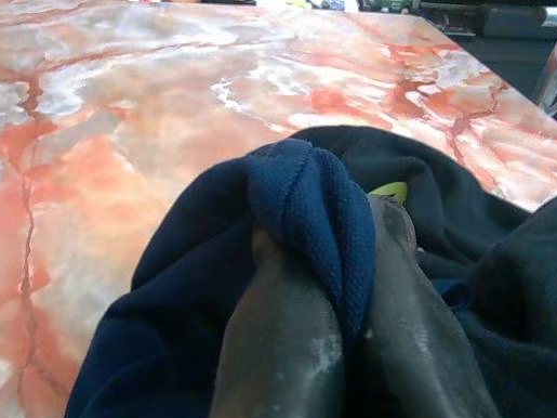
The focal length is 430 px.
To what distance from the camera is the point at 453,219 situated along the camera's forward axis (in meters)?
0.186

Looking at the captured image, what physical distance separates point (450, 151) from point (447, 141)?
17mm

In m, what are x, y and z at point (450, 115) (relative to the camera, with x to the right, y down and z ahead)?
(0.158, -0.085, 0.390)

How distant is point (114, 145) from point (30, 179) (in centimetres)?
5.8

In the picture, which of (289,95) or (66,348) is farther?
(289,95)

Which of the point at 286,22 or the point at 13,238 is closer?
the point at 13,238

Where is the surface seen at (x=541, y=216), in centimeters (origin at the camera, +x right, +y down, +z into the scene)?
(7.3, 0.2, 11.7)

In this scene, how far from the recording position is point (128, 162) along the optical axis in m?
0.293

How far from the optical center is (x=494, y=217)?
189 millimetres

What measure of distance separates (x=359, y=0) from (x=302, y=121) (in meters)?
1.104

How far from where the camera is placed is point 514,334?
3.63 inches

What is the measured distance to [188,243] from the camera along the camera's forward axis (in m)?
0.112

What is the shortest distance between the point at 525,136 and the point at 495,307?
1.058ft

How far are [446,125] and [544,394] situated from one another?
13.12 inches

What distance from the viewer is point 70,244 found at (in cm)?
23.1

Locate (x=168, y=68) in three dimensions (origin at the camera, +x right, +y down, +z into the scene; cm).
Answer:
(-10.9, -13.9, 43.4)

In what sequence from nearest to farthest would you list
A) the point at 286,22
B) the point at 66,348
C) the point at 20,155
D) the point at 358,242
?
1. the point at 358,242
2. the point at 66,348
3. the point at 20,155
4. the point at 286,22

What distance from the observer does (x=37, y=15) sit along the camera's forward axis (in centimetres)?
55.5

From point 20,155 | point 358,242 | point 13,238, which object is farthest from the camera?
point 20,155

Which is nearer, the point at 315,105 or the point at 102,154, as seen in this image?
the point at 102,154

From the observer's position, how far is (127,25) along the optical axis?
54.1cm

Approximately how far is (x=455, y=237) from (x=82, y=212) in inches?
7.83

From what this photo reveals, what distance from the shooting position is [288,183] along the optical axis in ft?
0.225
